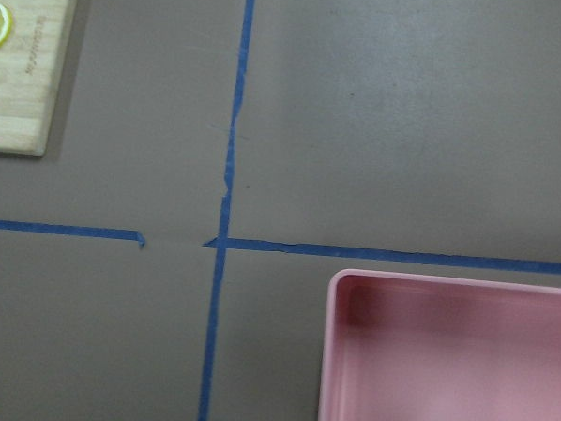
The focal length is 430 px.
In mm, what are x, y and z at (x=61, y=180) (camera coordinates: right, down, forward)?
(-235, -32, 470)

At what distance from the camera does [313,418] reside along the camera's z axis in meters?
0.386

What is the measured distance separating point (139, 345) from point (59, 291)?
0.105 meters

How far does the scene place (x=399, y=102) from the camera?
0.417m

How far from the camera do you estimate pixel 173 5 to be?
0.479m

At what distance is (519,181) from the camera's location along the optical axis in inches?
15.22

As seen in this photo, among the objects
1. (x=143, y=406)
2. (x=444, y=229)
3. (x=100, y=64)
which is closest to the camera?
(x=444, y=229)

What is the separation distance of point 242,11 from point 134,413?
1.383 ft

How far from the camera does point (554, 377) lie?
355mm

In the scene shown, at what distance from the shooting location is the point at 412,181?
1.323ft

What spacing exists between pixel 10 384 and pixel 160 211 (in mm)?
235

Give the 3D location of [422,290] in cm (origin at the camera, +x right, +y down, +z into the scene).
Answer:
(12.6, 7.1, 38.2)

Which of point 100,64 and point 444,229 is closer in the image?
point 444,229

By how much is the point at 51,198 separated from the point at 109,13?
217 mm

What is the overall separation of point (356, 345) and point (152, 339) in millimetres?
196

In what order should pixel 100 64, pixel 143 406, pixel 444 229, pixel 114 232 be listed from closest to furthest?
pixel 444 229, pixel 143 406, pixel 114 232, pixel 100 64

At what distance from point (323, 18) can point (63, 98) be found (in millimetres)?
296

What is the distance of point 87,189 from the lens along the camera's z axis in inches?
18.23

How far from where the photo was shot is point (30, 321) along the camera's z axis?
45.3cm

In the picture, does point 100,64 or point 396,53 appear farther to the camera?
point 100,64

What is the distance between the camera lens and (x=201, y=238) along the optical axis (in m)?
0.432

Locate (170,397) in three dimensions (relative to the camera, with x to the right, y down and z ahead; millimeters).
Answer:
(-105, 177, 415)
